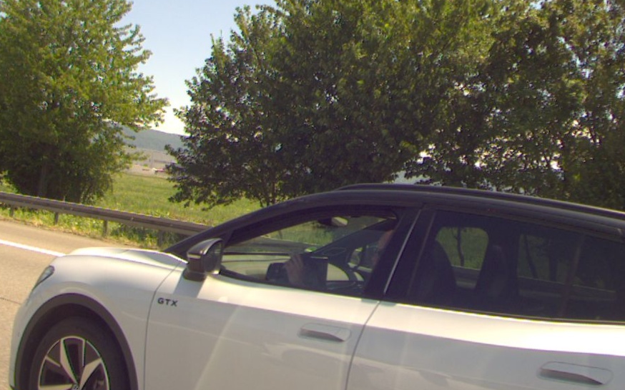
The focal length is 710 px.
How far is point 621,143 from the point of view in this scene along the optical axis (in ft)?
49.5

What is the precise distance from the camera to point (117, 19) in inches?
1100

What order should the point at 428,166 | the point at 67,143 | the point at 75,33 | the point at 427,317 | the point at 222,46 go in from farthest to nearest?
the point at 75,33, the point at 67,143, the point at 222,46, the point at 428,166, the point at 427,317

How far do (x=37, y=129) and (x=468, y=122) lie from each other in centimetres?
1760

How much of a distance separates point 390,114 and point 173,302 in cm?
1479

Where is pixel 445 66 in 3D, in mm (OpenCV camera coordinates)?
(3405, -3186, 18100)

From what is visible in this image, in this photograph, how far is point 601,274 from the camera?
2538mm

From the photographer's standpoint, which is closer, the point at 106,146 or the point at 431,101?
the point at 431,101

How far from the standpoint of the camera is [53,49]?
28.7 metres

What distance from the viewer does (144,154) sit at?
28.4 m

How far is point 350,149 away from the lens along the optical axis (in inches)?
722

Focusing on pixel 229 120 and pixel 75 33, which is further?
pixel 75 33

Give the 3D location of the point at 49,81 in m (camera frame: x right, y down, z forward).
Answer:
(-9.66, -4.05, 26.13)

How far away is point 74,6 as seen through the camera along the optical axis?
28.4 metres

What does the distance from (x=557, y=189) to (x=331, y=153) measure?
5862mm

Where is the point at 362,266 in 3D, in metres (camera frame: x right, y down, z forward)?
(0.22, 0.29, 3.04)

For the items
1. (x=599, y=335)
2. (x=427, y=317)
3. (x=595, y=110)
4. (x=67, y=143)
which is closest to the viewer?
(x=599, y=335)

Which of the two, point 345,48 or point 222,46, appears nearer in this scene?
point 345,48

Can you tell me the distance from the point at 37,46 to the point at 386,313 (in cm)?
3055

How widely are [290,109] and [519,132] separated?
712cm

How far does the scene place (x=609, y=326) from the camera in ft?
8.02

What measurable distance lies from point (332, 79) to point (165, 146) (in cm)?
753

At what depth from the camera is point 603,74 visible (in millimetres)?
15736
